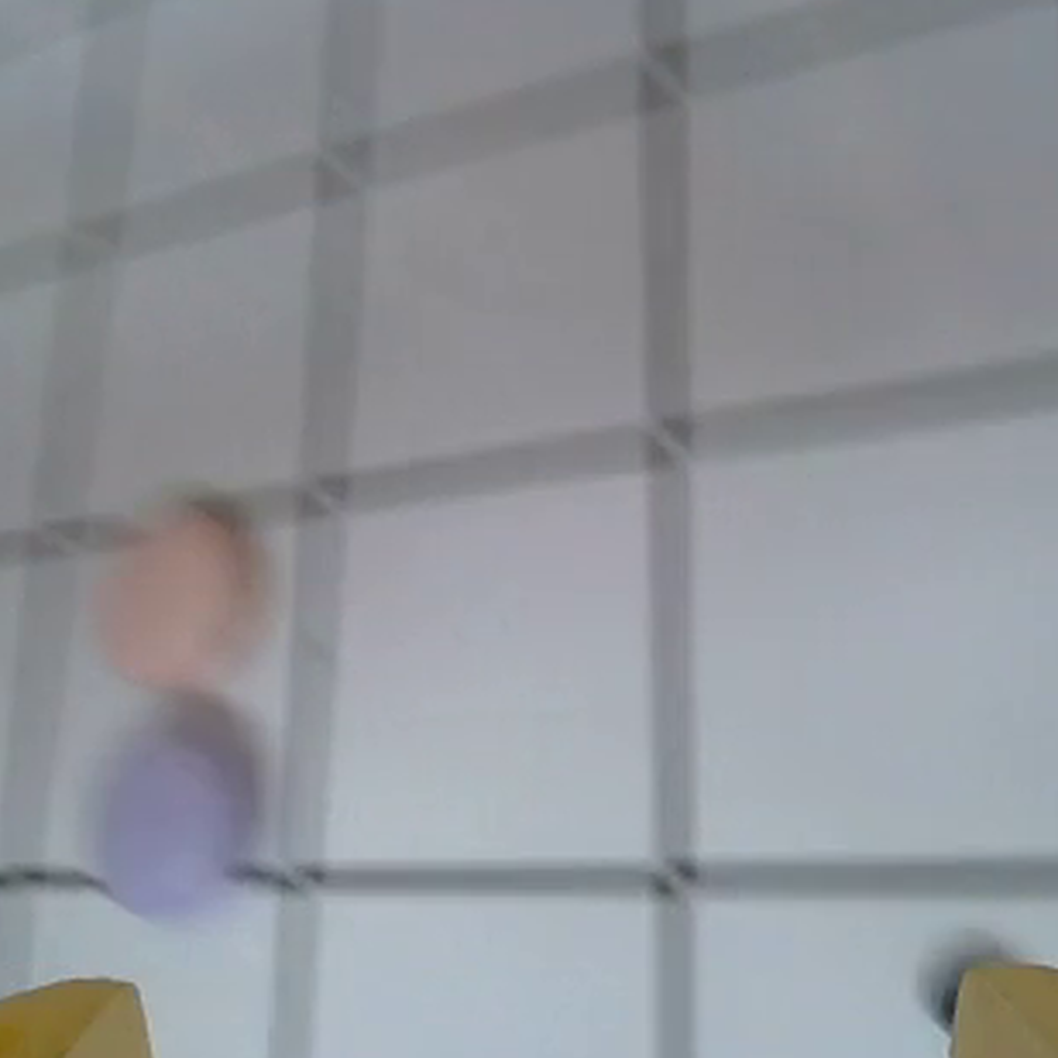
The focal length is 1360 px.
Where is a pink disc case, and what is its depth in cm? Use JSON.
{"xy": [180, 592], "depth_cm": 35.7}
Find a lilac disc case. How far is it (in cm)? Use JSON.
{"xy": [180, 808], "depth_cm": 33.8}
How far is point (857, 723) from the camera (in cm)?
28.2
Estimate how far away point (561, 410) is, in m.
0.34
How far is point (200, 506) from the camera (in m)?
0.38
